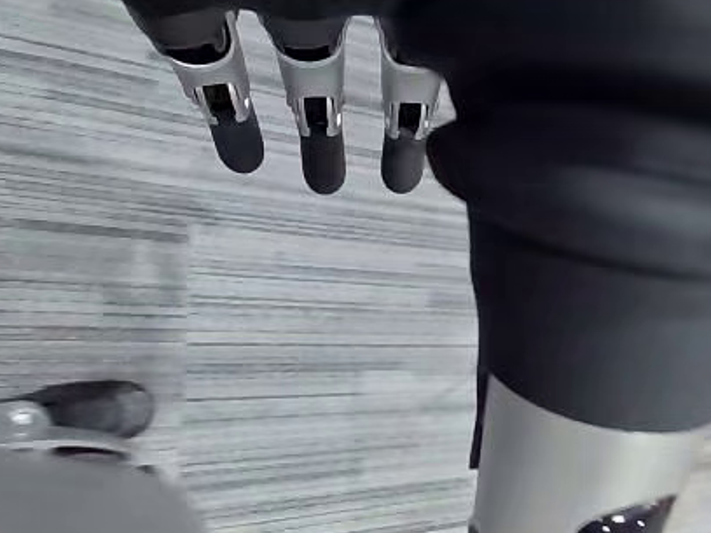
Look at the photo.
> which of pixel (706, 429) and pixel (137, 357) does the camera see from farther away
pixel (137, 357)
> Which lies at the greater depth: pixel (32, 297) or pixel (331, 283)?
pixel (331, 283)
> For the log: distance between pixel (137, 357) and pixel (198, 320)? Give it in inches.
2.6
